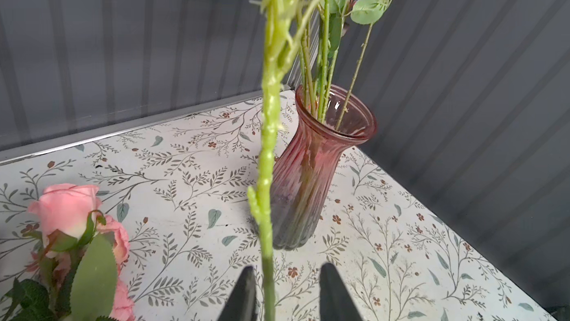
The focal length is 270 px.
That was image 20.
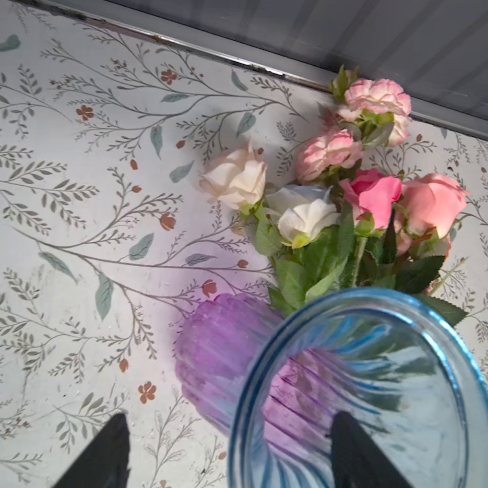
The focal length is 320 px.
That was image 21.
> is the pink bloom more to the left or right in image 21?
right
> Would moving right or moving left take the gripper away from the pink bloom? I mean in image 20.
right
